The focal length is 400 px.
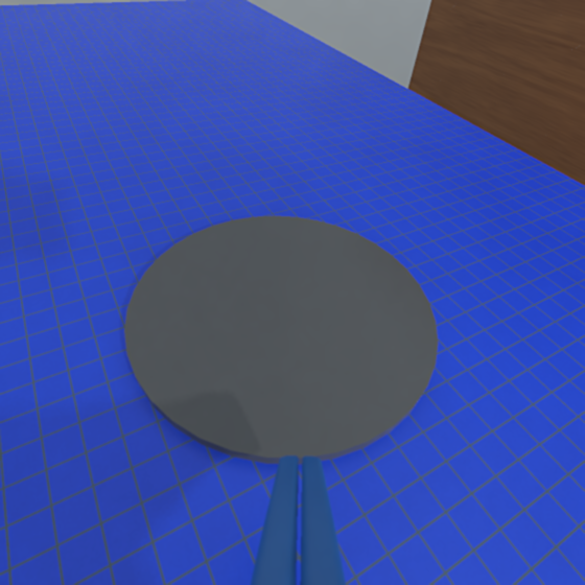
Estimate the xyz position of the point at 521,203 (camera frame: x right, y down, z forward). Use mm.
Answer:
(115, -45, 200)

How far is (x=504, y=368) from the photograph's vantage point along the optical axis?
12.9 centimetres

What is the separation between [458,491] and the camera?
0.102m

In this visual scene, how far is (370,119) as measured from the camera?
258 millimetres

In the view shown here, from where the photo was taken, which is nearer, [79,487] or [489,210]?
[79,487]

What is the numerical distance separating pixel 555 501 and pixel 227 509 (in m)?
0.083

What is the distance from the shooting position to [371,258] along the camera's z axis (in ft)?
0.512

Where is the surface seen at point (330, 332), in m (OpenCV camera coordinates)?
(0.012, 0.013, 0.129)

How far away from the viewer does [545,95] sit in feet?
1.684

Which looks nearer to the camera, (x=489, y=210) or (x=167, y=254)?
(x=167, y=254)

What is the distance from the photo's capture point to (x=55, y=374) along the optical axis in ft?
0.380

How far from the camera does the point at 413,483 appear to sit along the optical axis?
0.335 ft

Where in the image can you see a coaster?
[281,338]

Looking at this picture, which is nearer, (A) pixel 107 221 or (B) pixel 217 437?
(B) pixel 217 437

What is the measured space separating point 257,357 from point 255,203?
0.088 m

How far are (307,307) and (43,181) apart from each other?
140 mm

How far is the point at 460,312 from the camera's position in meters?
0.145

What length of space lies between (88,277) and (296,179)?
0.107 m
